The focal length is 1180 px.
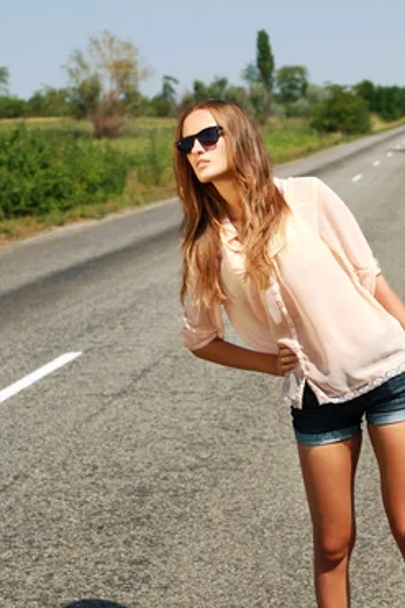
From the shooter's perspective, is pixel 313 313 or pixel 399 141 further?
pixel 399 141

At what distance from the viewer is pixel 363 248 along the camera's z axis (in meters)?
2.99

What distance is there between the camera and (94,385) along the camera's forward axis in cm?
749

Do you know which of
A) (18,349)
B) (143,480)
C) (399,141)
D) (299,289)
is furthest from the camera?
(399,141)

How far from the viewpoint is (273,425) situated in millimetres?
6482

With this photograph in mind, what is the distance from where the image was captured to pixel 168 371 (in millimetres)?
7926

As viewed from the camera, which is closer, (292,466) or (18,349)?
(292,466)

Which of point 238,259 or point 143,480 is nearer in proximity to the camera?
point 238,259

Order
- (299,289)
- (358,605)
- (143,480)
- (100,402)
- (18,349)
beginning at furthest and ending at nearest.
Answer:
(18,349) → (100,402) → (143,480) → (358,605) → (299,289)

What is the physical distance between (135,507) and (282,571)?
3.26 ft

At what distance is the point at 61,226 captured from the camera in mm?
20094

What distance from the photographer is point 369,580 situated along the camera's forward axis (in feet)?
13.7

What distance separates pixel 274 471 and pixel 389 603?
5.44ft

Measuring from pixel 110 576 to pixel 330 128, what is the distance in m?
74.9

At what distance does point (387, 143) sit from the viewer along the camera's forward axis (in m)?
58.9

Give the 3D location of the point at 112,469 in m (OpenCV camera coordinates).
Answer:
(-0.43, 0.80, 5.66)

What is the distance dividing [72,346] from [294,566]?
478 centimetres

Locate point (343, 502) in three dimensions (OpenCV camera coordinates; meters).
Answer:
(0.37, 0.52, 3.07)

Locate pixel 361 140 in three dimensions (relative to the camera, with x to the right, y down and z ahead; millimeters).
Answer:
(9144, -9418, 67848)

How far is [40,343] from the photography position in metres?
9.11

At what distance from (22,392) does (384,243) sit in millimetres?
8378

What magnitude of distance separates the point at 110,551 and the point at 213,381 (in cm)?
315

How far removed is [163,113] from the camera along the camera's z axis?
70262 mm
